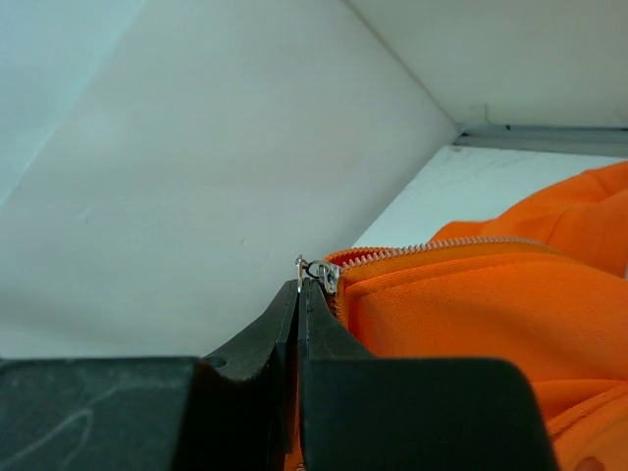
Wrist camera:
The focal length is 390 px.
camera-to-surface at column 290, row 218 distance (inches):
30.8
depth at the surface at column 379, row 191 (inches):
31.7
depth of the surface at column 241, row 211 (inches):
29.9
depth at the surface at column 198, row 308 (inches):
31.4
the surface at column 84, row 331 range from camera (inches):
30.0
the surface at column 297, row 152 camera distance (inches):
29.4
